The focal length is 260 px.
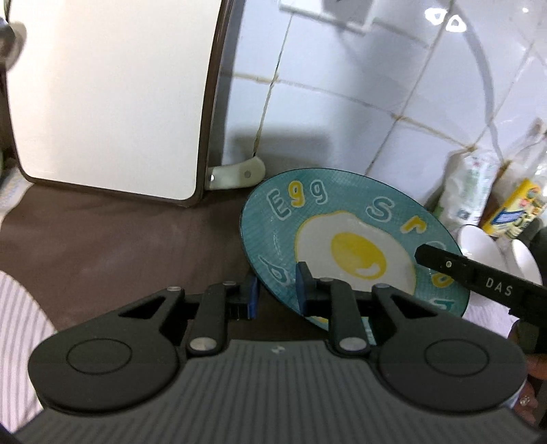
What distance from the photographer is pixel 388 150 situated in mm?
302

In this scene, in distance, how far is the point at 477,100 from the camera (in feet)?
0.76

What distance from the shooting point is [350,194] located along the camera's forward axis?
0.832ft

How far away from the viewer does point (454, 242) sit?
7.71 inches

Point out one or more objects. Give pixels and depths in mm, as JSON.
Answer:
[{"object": "white appliance", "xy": [103, 99], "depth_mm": 179}, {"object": "teal plate", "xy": [352, 239], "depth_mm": 228}]

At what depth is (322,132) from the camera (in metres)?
0.28

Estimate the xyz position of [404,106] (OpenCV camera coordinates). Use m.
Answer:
(0.150, -0.122, 0.254)

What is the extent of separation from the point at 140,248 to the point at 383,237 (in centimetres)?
23.4

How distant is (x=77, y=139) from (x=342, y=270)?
0.29 meters

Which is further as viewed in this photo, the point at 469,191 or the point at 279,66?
the point at 469,191

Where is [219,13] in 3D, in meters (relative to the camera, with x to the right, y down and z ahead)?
(-0.043, -0.152, 0.149)

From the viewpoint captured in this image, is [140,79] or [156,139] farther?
[156,139]

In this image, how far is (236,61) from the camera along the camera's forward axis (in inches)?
8.61

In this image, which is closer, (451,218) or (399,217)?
(399,217)

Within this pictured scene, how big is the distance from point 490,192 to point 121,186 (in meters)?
0.55

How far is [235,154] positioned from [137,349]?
10.76 inches

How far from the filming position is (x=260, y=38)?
0.20 metres

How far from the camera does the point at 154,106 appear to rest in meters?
0.19
